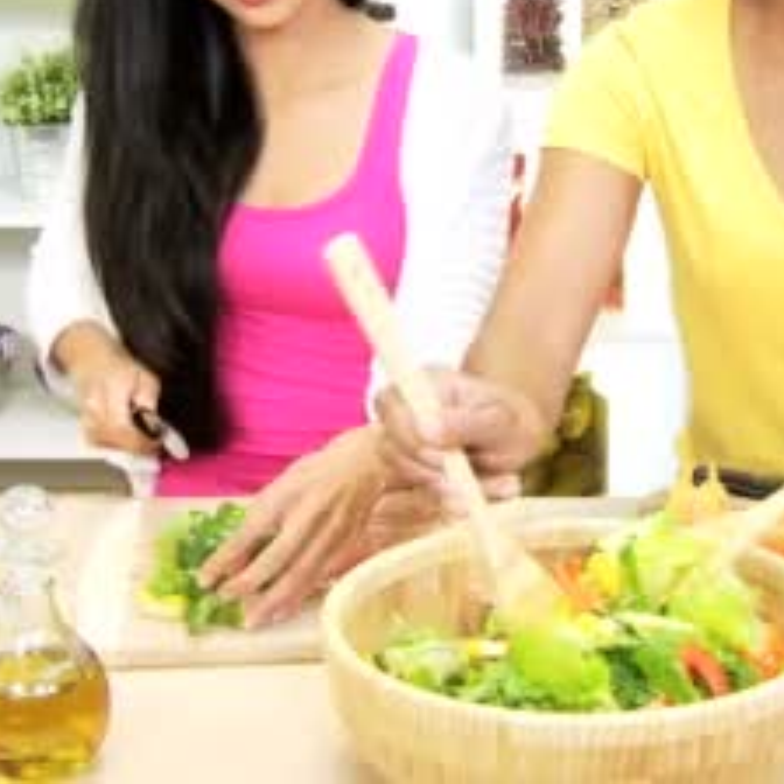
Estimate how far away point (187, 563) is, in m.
1.194
